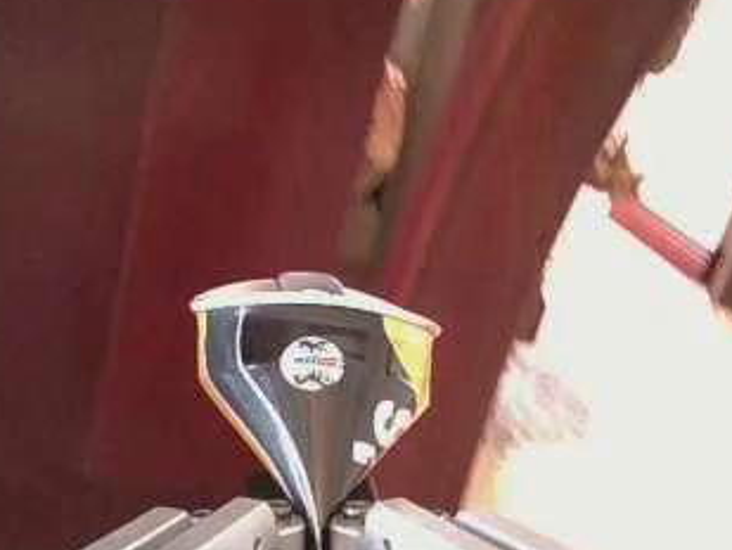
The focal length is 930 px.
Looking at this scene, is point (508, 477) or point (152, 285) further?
point (508, 477)

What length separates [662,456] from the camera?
1.313 metres

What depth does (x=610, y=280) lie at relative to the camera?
198.1cm

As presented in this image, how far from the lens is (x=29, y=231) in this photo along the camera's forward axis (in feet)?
2.429

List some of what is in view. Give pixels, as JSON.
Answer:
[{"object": "small wrapper", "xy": [316, 371]}]

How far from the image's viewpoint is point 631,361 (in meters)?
1.604

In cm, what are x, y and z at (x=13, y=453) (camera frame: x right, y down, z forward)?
(-32.0, 16.3, 81.2)

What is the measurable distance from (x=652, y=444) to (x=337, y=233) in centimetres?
75.9

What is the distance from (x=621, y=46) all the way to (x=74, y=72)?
46.4cm

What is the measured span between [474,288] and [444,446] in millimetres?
87

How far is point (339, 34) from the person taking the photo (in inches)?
28.56

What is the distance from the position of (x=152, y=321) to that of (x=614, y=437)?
0.775m

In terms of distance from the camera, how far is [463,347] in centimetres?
45.2

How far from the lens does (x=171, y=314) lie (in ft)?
2.605

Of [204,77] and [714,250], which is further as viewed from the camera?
[714,250]

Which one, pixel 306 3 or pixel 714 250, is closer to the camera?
pixel 306 3

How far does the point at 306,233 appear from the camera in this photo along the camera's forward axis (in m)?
0.790

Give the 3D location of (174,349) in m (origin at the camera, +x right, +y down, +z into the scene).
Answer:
(-0.170, 0.066, 0.810)
